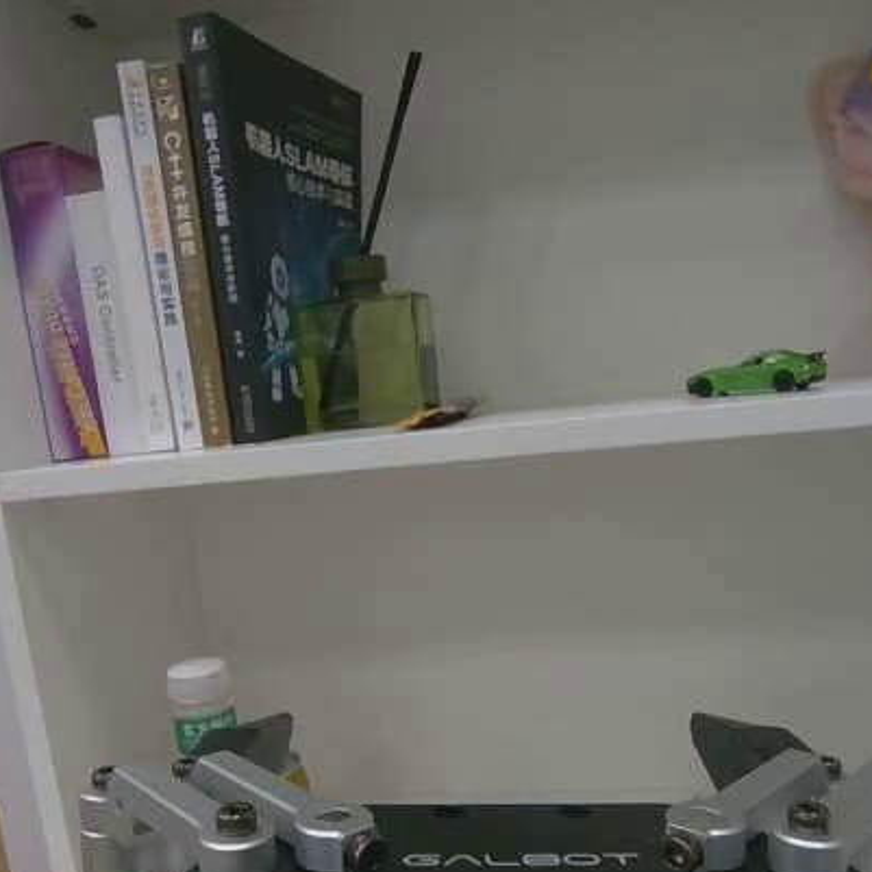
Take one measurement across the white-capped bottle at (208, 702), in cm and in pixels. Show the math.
Actual size: about 4.0 cm
Edge pixels: (171, 708), (234, 699)
Size in pixels = sqrt((234 - 171)^2 + (708 - 699)^2) = 64 px
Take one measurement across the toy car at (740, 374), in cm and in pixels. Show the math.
Actual size: about 8.0 cm
Edge pixels: (689, 378), (828, 368)
Size in pixels = sqrt((828 - 689)^2 + (378 - 368)^2) = 139 px
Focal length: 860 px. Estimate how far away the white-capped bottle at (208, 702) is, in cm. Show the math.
Depth = focal length * actual size / size in pixels = 860 * 4.0 / 64 = 53.8 cm
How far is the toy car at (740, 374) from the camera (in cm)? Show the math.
Depth = focal length * actual size / size in pixels = 860 * 8.0 / 139 = 49.5 cm
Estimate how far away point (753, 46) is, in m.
0.623
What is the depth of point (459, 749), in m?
0.769
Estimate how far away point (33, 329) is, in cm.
56.4
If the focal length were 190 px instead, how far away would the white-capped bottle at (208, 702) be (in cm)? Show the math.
Depth = focal length * actual size / size in pixels = 190 * 4.0 / 64 = 11.9 cm
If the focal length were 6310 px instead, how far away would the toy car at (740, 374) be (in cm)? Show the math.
Depth = focal length * actual size / size in pixels = 6310 * 8.0 / 139 = 363.2 cm
